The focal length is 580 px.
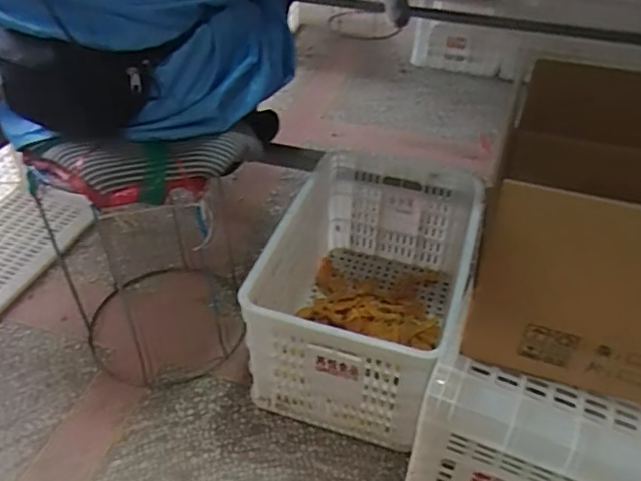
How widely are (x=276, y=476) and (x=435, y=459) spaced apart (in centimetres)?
33.9

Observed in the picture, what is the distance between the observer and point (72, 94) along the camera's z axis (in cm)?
83.4

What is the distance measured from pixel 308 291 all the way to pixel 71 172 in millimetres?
657

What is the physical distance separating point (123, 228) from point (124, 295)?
0.222m

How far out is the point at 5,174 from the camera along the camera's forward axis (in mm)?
1634

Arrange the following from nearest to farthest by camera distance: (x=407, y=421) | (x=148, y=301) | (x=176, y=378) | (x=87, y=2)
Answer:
(x=87, y=2) < (x=407, y=421) < (x=176, y=378) < (x=148, y=301)

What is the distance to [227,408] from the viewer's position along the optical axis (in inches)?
45.93

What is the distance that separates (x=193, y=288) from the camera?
4.705 feet

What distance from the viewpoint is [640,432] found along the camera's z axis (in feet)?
2.439

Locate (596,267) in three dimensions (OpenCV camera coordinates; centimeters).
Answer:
(31.2, 3.0, 65.7)

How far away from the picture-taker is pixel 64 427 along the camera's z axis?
3.692 feet

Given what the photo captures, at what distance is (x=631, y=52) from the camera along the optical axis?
6.358ft

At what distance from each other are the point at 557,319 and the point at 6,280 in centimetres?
126.8

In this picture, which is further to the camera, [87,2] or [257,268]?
[257,268]

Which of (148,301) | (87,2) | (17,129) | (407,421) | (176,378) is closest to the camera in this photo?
(87,2)

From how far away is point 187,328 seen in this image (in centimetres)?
135.2

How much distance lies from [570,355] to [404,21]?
196.0 cm

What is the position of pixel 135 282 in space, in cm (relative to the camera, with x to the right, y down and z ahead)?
(-45.3, 10.2, 142.2)

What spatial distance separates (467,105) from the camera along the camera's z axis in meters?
2.093

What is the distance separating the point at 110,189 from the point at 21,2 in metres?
0.279

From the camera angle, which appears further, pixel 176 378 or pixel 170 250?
pixel 170 250

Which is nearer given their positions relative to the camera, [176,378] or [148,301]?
[176,378]

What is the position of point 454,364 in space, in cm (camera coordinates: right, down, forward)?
(18.6, 17.3, 80.9)
